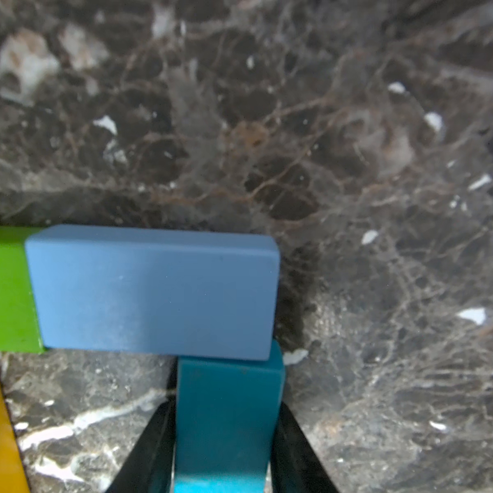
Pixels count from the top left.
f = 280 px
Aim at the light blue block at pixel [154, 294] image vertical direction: up
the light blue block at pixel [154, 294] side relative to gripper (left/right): left
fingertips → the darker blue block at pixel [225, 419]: 1.9 centimeters
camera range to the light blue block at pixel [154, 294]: 6.7 centimeters
